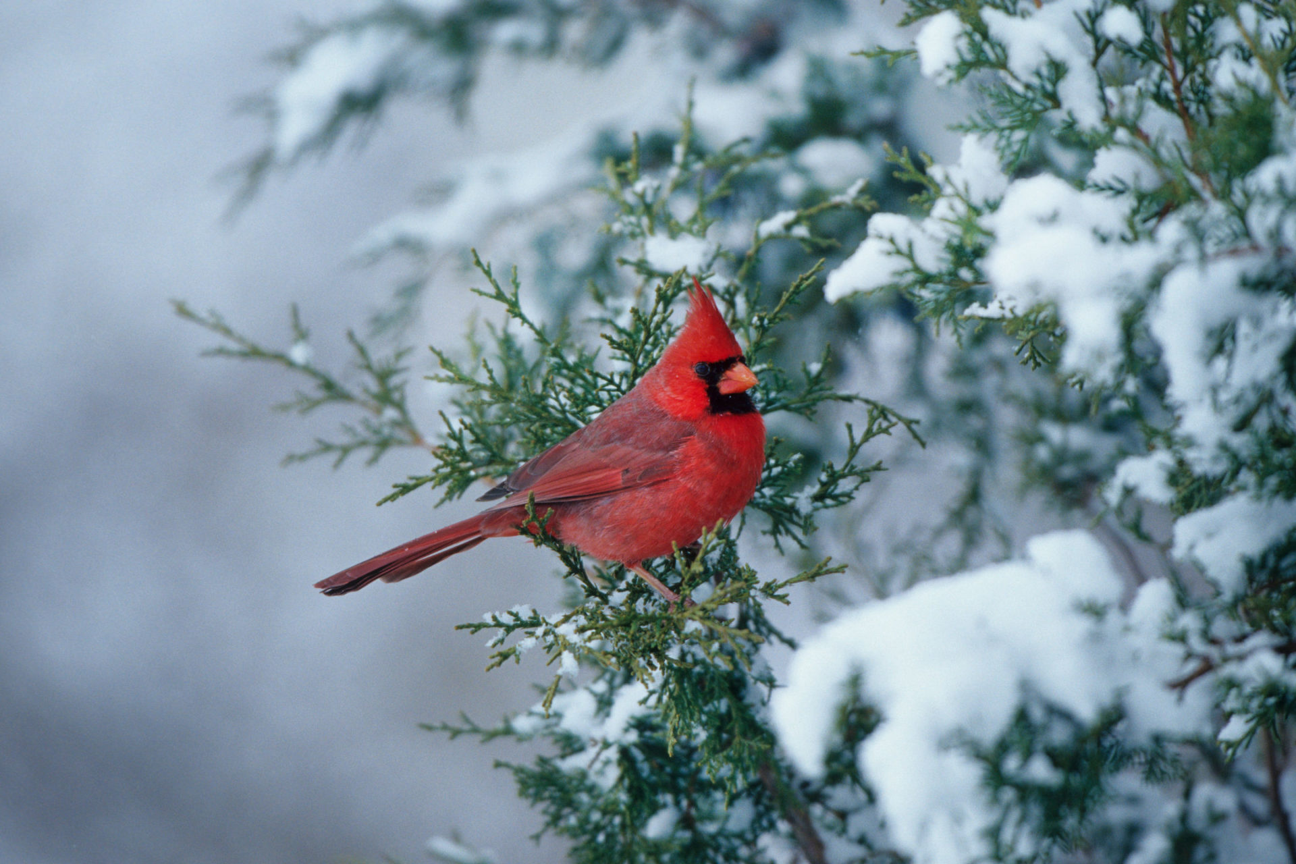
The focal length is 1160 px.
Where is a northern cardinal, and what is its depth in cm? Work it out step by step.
Pixel: (626, 465)
Edges: (327, 593), (750, 399)
Apparent size = √((750 - 327)² + (593 - 399)²) = 465 px
Real size ≈ 21.0 cm
Depth = focal length · real size / apparent size = 1160 · 21.0 / 465 = 52.4 cm
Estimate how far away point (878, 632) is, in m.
0.337
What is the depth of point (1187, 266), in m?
0.338
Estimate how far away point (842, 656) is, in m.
0.339
